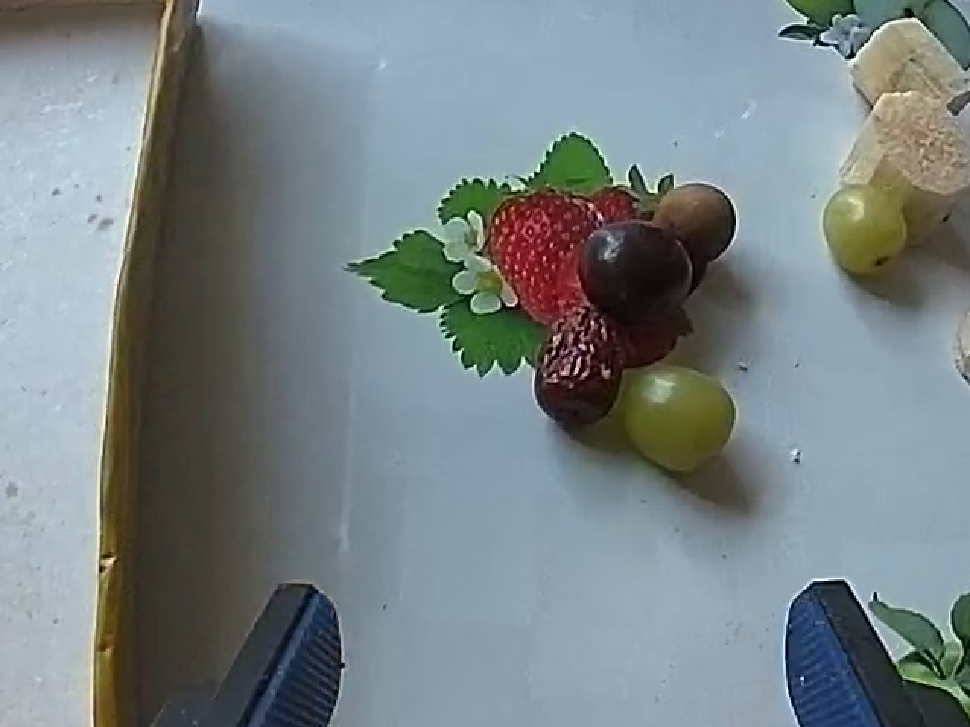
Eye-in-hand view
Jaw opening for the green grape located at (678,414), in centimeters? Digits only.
2.7
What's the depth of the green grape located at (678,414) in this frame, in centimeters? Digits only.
21.4
